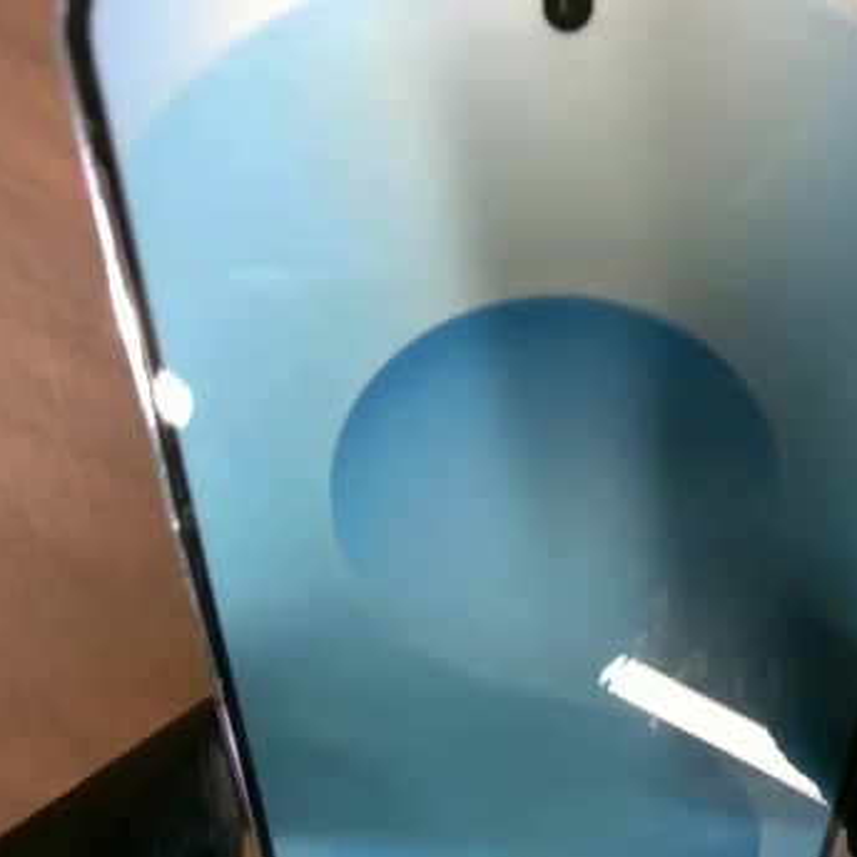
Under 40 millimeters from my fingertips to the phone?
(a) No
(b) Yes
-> (a) No
